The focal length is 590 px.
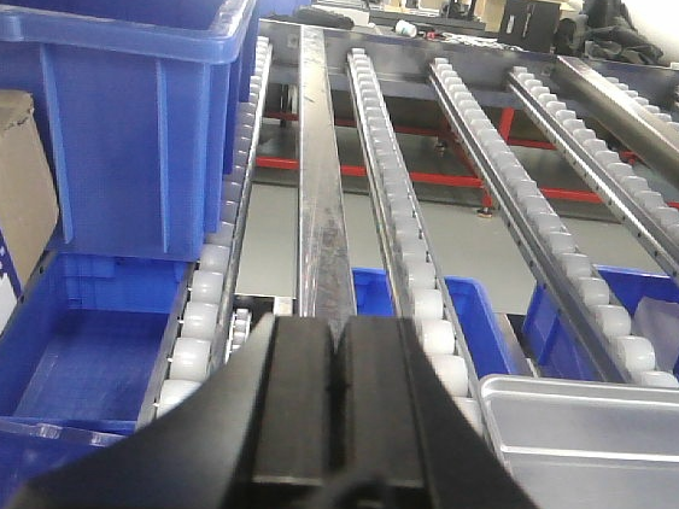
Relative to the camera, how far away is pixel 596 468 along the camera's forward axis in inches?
13.54

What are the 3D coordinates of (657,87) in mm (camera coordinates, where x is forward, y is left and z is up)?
(1065, -563, 297)

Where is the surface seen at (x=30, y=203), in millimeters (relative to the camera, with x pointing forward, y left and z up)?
(361, 189, 32)

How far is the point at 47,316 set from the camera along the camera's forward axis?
2.974ft

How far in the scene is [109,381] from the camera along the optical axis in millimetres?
915

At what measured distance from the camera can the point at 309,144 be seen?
67.9cm

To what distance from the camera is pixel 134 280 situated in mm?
1072

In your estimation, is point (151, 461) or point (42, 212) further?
point (42, 212)

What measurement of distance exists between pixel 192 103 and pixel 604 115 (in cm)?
72.5

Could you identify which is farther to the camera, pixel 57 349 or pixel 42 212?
pixel 57 349

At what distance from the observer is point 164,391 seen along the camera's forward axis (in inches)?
14.64

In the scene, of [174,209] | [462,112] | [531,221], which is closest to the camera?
[174,209]

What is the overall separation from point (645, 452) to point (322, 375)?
12.90 inches

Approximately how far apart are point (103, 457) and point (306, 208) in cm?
49.0

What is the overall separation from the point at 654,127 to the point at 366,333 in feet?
2.69

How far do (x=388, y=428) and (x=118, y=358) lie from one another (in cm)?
93.7

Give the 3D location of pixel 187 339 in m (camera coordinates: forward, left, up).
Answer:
(0.400, 0.102, -0.057)

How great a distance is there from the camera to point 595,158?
2.531 feet

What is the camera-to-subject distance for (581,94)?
0.97m

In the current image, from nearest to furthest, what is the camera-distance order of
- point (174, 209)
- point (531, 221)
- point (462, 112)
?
point (174, 209), point (531, 221), point (462, 112)

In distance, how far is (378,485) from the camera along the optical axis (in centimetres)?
7.5

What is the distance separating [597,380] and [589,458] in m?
0.13
